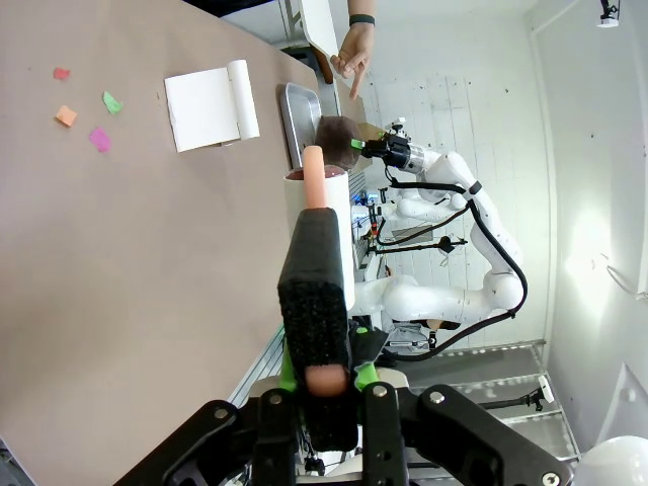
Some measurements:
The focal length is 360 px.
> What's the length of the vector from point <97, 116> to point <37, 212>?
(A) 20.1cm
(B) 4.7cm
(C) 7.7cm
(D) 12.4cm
D
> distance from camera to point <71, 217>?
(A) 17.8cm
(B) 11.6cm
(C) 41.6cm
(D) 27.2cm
D
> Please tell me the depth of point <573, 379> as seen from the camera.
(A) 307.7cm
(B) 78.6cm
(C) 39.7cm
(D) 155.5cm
A
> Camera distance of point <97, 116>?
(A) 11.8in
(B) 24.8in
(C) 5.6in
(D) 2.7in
A
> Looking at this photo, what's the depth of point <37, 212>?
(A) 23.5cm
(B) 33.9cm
A
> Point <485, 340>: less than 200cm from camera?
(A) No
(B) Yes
A
